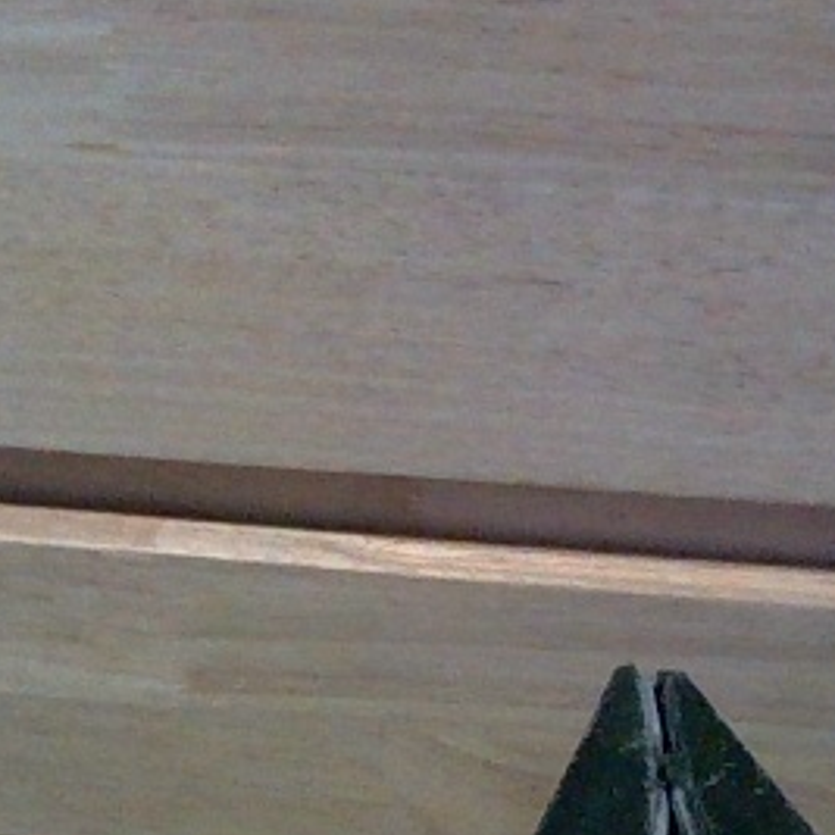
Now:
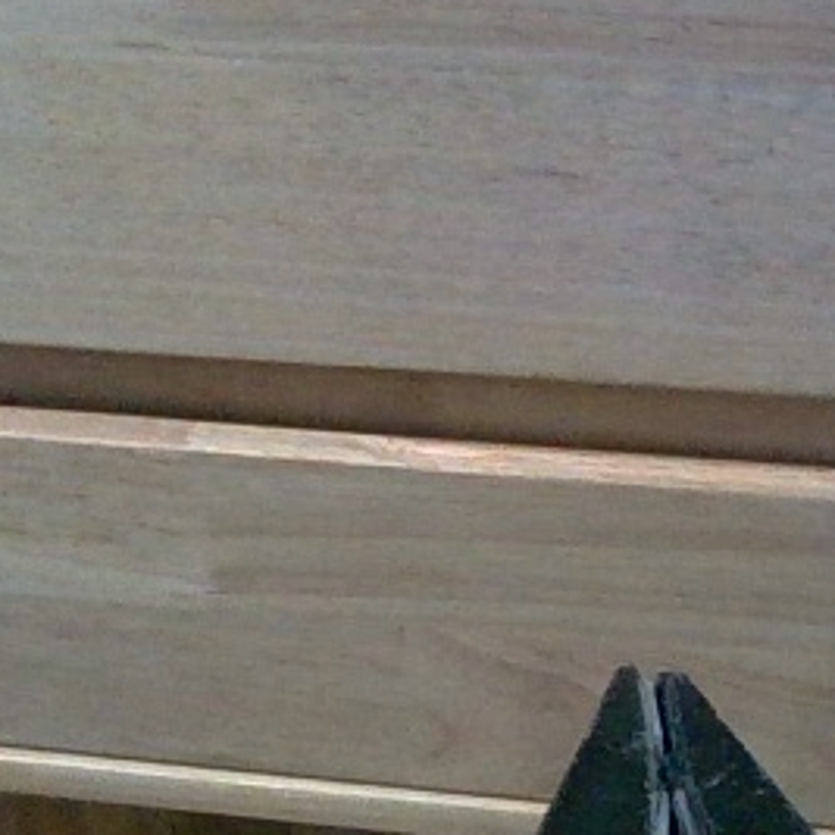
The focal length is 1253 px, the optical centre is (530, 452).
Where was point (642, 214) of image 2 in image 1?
[630, 322]
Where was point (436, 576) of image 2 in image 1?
[416, 679]
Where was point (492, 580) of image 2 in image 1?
[475, 682]
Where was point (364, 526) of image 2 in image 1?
[341, 629]
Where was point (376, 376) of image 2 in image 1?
[352, 478]
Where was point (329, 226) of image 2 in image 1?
[300, 331]
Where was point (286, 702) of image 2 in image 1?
[262, 797]
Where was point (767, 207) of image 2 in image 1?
[763, 317]
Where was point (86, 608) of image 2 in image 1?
[53, 704]
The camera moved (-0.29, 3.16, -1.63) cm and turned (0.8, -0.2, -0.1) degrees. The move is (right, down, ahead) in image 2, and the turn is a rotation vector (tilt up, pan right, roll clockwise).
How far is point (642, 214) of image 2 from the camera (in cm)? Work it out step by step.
In image 1: (630, 322)
Lens distortion: small
Without the rotation = (630, 322) rotated by (-0.8, 0.2, 0.1) degrees = (634, 340)
Shift in y = 340 - 214 = 126 px
Pixels from centre = 340 - 452 = -112 px
Depth = (focal length * move down - pixels from centre * move ahead) / shift = (1253 * 3.16 - (-112) * (-1.63)) / 126 = (3959.48 - 182.56) / 126 = 3776.92 / 126 = 30.0 cm
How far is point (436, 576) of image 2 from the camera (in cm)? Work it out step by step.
In image 1: (416, 679)
Lens distortion: small
Without the rotation = (416, 679) rotated by (-0.8, 0.2, 0.1) degrees = (420, 697)
Shift in y = 697 - 576 = 121 px
Pixels from centre = 697 - 452 = 245 px
Depth = (focal length * move down - pixels from centre * move ahead) / shift = (1253 * 3.16 - 245 * (-1.63)) / 121 = (3959.48 - (-399.35)) / 121 = 4358.83 / 121 = 36.0 cm
